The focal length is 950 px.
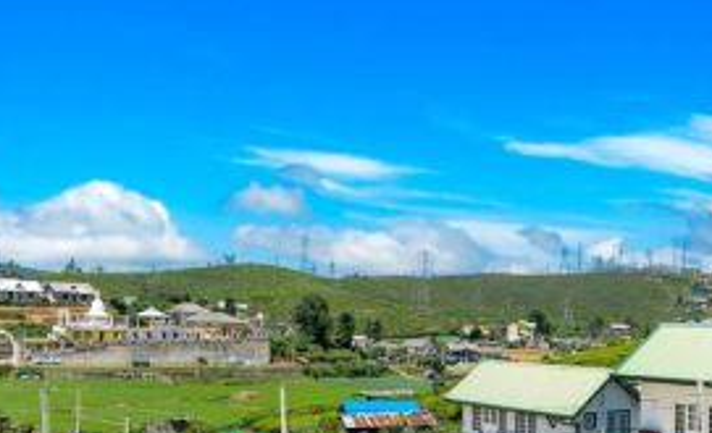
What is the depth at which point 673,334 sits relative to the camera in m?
33.0

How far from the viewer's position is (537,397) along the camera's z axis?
35.5 meters

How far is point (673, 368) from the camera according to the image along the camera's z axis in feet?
101

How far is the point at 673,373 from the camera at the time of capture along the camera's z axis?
30.5m

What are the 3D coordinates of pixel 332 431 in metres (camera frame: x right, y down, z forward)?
(-1.50, 13.90, 60.55)

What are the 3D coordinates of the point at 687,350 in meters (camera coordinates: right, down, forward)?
(11.46, 4.62, 31.60)

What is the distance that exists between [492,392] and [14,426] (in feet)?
147

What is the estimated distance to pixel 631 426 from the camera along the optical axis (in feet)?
112

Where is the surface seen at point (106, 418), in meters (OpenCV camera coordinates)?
(-20.55, 16.98, 80.55)

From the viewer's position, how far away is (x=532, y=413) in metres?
35.2

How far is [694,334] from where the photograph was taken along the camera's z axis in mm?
32281

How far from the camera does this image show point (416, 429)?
63380 mm

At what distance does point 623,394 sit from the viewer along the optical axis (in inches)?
1352
